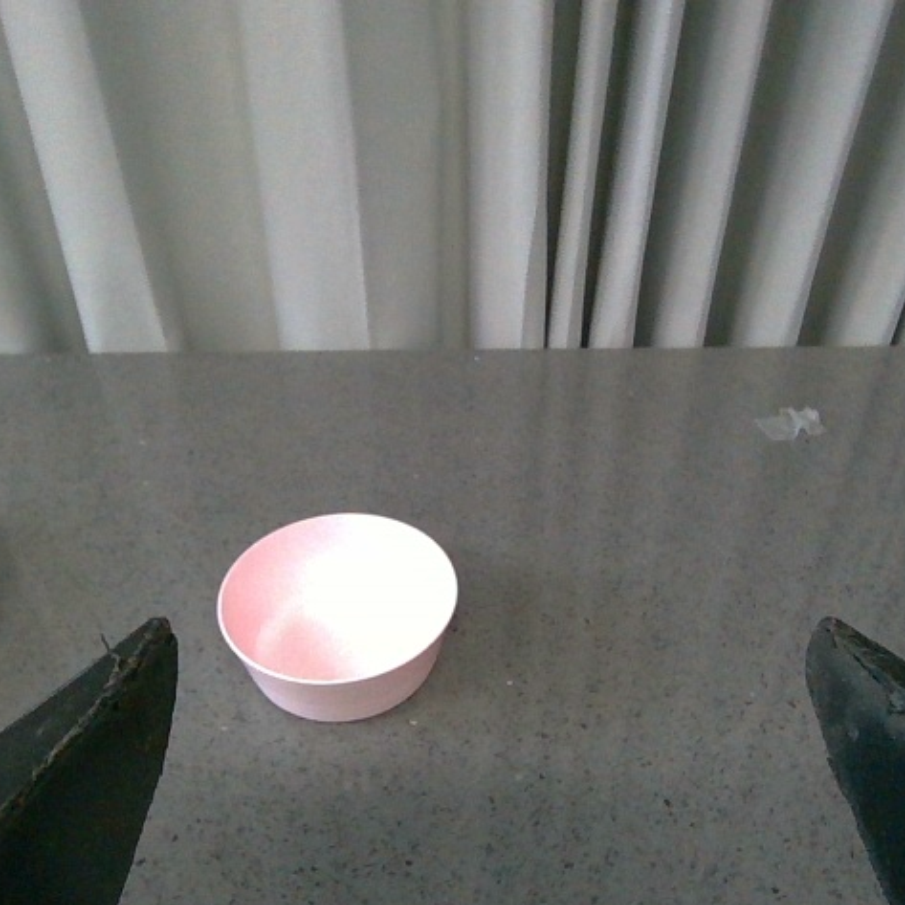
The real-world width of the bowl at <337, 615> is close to 11.6 cm.
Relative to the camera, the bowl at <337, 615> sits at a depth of 41.9 cm.
